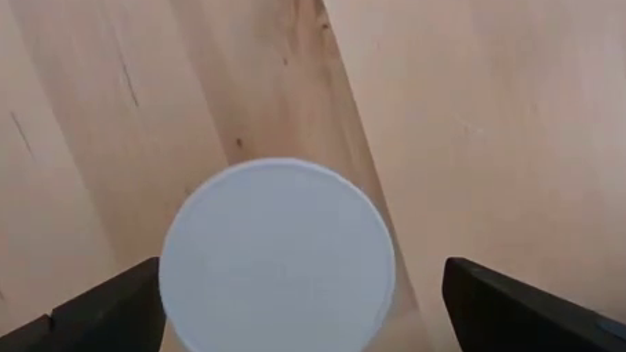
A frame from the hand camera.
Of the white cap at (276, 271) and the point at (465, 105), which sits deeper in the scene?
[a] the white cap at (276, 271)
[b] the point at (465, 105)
b
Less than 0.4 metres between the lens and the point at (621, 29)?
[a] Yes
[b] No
a
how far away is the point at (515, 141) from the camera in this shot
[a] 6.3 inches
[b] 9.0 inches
a
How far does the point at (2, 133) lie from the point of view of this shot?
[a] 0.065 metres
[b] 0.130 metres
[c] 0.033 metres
b
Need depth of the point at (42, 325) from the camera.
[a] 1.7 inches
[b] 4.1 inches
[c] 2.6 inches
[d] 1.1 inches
c
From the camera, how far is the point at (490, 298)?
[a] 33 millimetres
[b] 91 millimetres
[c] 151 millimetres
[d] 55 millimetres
b
